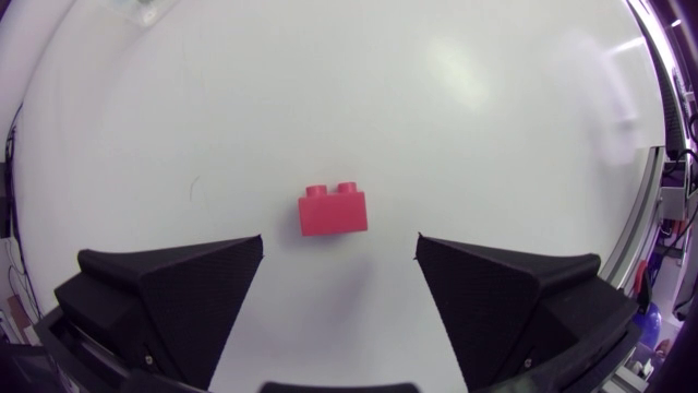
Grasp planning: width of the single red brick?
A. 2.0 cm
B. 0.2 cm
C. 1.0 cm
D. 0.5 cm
A
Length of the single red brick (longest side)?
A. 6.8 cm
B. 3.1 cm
B
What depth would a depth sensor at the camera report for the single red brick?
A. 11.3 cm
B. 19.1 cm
A
